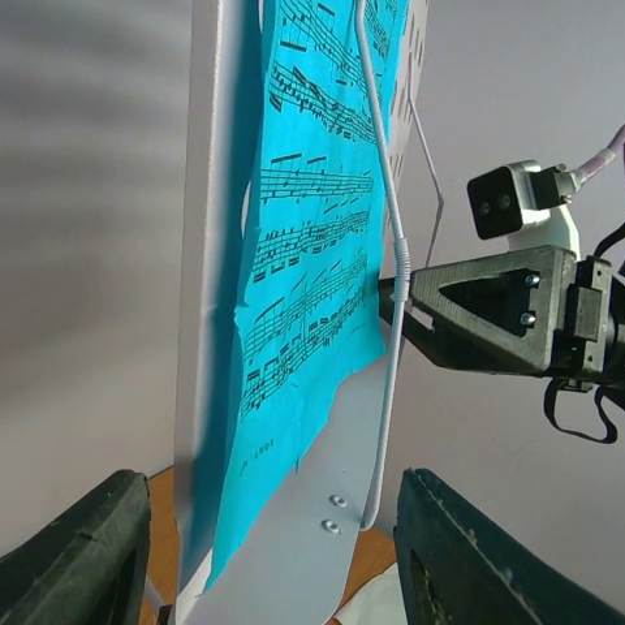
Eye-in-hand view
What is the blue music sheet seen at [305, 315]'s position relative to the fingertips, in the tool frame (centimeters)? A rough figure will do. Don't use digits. One centimetre right, zero centimetres up, seven centimetres forward.
